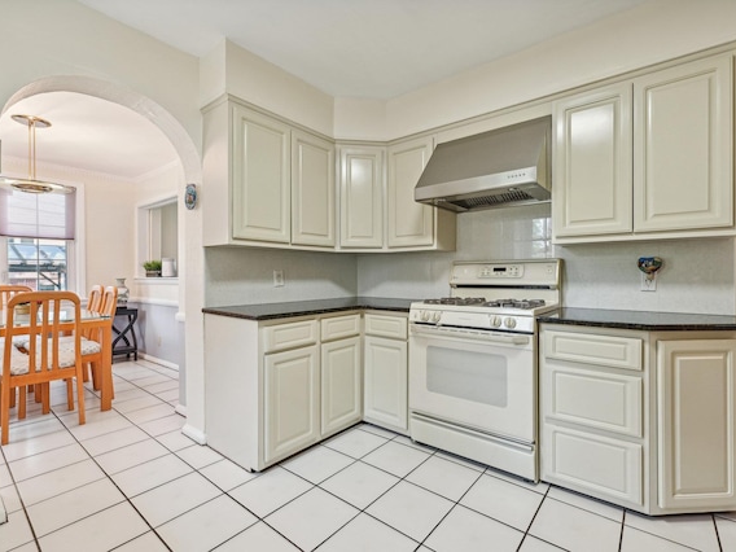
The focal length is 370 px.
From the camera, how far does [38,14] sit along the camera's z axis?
1.83m

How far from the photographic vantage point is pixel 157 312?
15.1 ft

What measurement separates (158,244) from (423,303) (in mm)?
4438

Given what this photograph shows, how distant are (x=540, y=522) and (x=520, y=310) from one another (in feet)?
3.22

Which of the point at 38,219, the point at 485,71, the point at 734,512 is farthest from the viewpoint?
the point at 38,219

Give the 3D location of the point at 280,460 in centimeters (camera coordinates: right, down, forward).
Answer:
(-51, 110, 220)

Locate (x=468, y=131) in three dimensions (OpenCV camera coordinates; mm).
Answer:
(708, -1011, 2525)

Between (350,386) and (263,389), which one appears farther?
(350,386)

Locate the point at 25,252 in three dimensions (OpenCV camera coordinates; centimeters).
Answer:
(-408, -29, 459)

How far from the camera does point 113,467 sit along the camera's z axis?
2.18m

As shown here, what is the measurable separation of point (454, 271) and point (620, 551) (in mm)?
1826

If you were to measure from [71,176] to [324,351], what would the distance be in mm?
4455

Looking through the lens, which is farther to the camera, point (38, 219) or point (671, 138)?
point (38, 219)

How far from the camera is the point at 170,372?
13.9ft

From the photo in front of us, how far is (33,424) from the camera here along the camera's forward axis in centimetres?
282

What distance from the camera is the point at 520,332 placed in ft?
6.23

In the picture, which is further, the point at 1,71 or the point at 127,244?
the point at 127,244

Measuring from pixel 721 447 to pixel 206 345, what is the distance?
2810 mm

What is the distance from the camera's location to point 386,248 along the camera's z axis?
2.91m

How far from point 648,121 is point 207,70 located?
2577mm

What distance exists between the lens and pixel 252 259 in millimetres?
2713

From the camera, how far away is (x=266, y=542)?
1.55 metres

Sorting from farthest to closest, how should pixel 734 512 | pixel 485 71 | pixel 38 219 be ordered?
pixel 38 219 → pixel 485 71 → pixel 734 512
